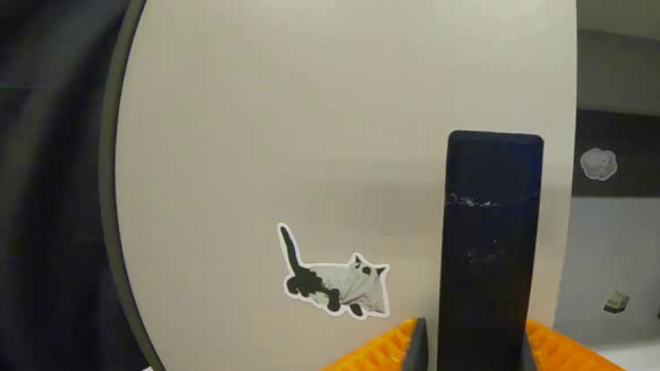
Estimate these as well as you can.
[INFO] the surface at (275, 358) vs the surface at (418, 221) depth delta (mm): 41
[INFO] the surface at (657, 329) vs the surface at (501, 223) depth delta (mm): 202
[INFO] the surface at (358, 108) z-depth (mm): 149
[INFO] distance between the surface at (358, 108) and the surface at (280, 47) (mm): 53
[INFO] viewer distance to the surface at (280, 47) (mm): 161
